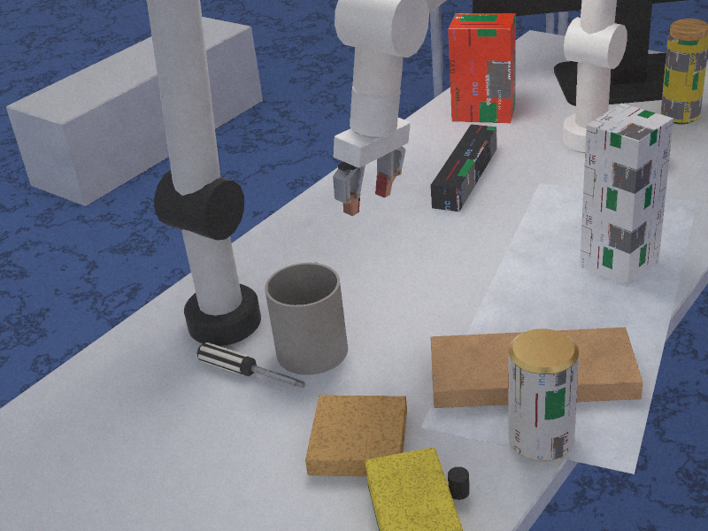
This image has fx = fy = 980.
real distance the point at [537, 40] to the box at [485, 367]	1.0 meters
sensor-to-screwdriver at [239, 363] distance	1.1 meters
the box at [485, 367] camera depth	1.1 meters
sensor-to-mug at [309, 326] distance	1.1 meters
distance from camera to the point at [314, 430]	1.0 meters
